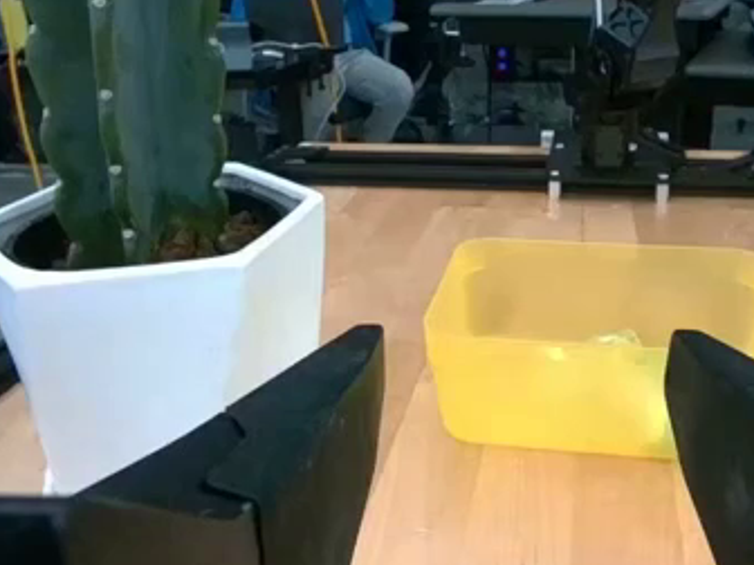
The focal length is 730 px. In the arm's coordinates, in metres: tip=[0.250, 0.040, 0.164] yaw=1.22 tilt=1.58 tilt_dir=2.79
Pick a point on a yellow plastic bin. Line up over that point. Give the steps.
Yellow plastic bin: at (557, 312)
Where the gripper would land: below the image
Offset right in the image ≈ 0.050 m
Offset up in the image ≈ 0.335 m
Image right, in the arm's axes = (cos(yaw), sin(yaw)) = (cos(1.22), sin(1.22)) = (0.344, 0.939)
Image up, in the arm's axes = (-sin(yaw), cos(yaw)) = (-0.939, 0.344)
Move = offset right * image right + offset up * image up = 0.050 * (0.344, 0.939) + 0.335 * (-0.939, 0.344) = (-0.297, 0.162) m
Goal = tip + move = (0.250, 0.040) + (-0.297, 0.162) = (-0.047, 0.202) m
Length of the move = sqrt((-0.297)^2 + 0.162^2) = 0.338 m
Lined up before moving (within 0.02 m)? 0.338 >= 0.02, so no
